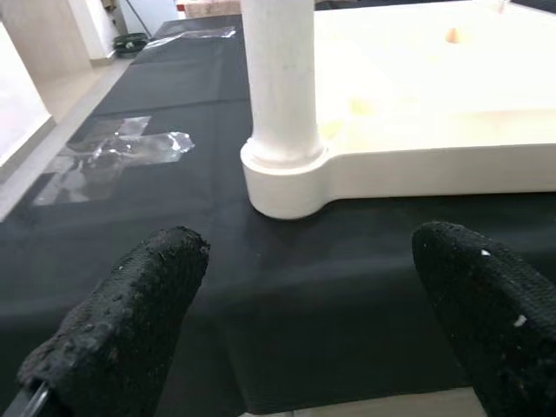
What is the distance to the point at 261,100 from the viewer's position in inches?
7.05

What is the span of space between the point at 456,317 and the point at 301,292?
10.7cm

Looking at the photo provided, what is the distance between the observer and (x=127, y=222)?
0.23 m

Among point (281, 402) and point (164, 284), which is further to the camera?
point (281, 402)

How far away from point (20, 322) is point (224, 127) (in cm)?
22.3

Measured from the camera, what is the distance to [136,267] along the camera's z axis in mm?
72

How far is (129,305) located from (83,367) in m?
0.01

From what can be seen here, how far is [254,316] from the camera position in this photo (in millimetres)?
182

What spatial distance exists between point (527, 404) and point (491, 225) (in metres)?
0.16

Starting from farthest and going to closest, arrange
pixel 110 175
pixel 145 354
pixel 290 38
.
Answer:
pixel 110 175 → pixel 290 38 → pixel 145 354

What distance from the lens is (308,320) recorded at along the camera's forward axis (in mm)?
184

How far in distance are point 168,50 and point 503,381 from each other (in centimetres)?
65.1

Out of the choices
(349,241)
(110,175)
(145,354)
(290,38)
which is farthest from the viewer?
(110,175)

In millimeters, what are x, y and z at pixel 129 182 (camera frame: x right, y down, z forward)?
(-117, -23, 274)

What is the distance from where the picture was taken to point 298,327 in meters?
0.18

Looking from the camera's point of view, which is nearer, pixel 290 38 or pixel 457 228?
pixel 457 228

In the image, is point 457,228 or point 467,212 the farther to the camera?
point 467,212

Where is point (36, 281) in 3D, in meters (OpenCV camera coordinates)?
(-0.136, 0.038, 0.198)

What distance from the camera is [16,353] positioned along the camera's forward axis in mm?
184

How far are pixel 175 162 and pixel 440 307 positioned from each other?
0.25 m

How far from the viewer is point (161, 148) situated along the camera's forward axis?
1.033 ft

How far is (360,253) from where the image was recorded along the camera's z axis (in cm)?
19.4

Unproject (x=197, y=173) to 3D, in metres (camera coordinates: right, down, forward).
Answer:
(-0.066, -0.030, 0.277)
